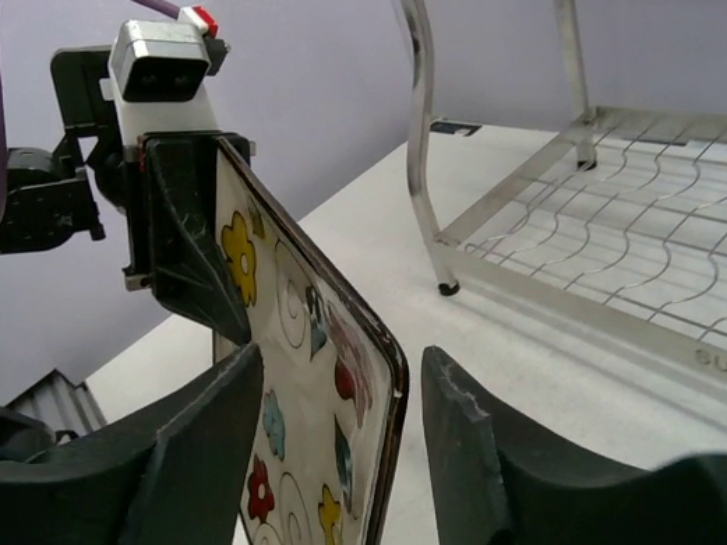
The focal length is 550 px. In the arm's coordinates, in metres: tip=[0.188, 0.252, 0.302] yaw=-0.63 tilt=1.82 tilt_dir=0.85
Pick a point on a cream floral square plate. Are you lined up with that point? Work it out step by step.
Cream floral square plate: at (336, 375)
Spot straight below the gripper: (358, 392)
Error right in the picture ≈ -0.012 m
Error up in the picture ≈ 0.026 m
Picture right, in the arm's axes = (cos(yaw), sin(yaw)) = (cos(-0.63), sin(-0.63)) = (0.808, -0.589)
Picture up, in the arm's axes = (-sin(yaw), cos(yaw)) = (0.589, 0.808)
Move = error right * picture right + error up * picture up = -0.012 * (0.808, -0.589) + 0.026 * (0.589, 0.808) = (0.006, 0.028) m
Target = tip + move = (0.188, 0.252) + (0.006, 0.028) = (0.194, 0.280) m
Distance to move = sqrt(0.006^2 + 0.028^2) = 0.029 m
Lined up (within 0.02 m)? 0.029 >= 0.02, so no
